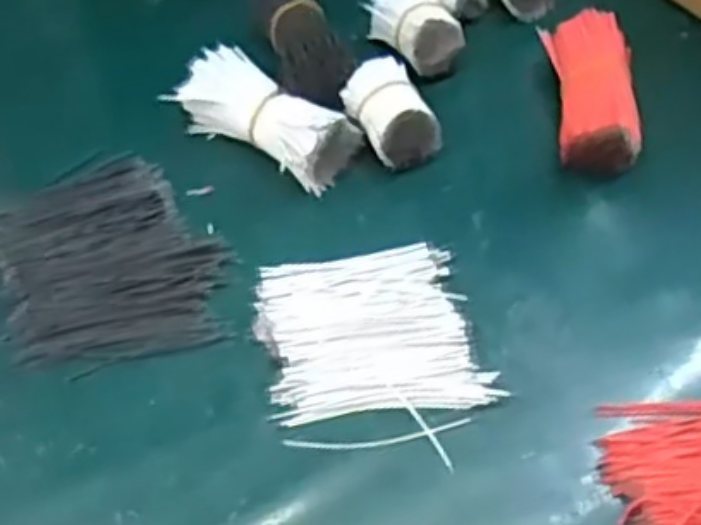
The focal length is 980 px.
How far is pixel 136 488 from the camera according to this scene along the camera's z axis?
41.1 centimetres

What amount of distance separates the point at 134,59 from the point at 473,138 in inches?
7.89

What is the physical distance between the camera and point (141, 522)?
1.314 ft

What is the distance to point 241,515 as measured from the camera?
1.320 ft

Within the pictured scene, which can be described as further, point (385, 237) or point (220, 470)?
point (385, 237)

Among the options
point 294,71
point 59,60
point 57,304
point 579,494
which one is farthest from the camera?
point 59,60

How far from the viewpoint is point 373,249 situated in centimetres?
48.3

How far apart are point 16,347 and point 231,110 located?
165 mm

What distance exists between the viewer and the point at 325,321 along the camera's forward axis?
1.476 feet

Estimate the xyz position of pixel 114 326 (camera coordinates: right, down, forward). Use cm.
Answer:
(-11.1, 3.0, 45.5)

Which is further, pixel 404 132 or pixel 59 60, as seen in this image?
pixel 59 60

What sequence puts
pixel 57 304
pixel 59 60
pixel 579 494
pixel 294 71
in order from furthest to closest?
pixel 59 60
pixel 294 71
pixel 57 304
pixel 579 494

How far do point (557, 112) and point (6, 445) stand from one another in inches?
12.79

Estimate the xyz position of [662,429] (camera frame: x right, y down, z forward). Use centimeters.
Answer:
(13.1, 7.1, 42.1)

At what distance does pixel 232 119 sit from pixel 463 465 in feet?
0.719

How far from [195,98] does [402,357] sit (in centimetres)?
18.5

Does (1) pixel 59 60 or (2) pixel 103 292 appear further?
(1) pixel 59 60

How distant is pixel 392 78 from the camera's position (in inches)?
20.24

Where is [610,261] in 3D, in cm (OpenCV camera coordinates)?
(12.3, 0.0, 47.7)

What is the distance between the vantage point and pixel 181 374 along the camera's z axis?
0.443 metres

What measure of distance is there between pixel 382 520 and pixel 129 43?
327 mm

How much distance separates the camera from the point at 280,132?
1.614 ft

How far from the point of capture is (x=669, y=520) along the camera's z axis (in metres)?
0.394
